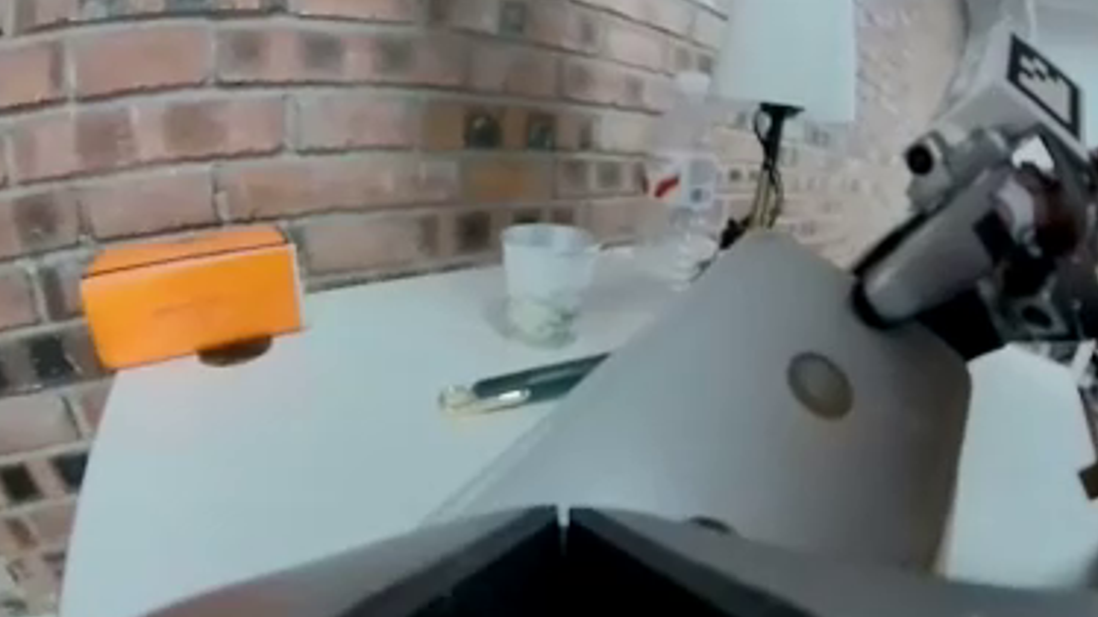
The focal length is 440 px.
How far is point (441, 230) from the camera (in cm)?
48.2
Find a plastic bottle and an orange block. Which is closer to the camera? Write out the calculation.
Plastic bottle: at (682, 168), depth ≈ 38.4 cm
Orange block: at (218, 289), depth ≈ 28.1 cm
Depths: 28.1 < 38.4
Answer: orange block
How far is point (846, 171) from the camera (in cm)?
117.6
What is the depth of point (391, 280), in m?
0.461
